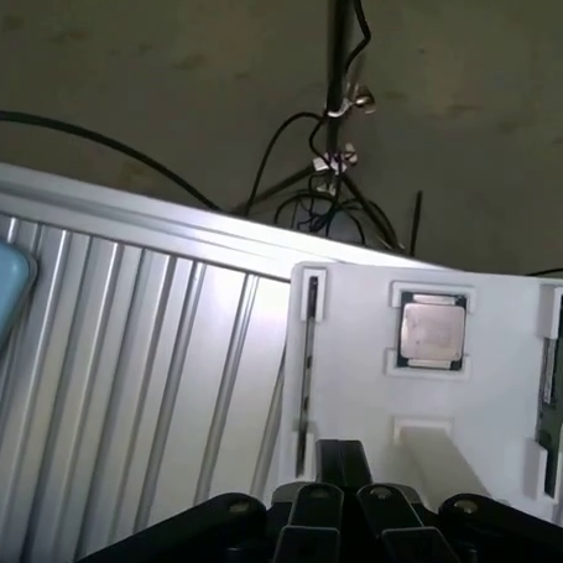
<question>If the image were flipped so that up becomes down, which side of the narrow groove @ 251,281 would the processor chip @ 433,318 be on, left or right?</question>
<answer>Right</answer>
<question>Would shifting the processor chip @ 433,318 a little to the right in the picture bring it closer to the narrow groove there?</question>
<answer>No</answer>
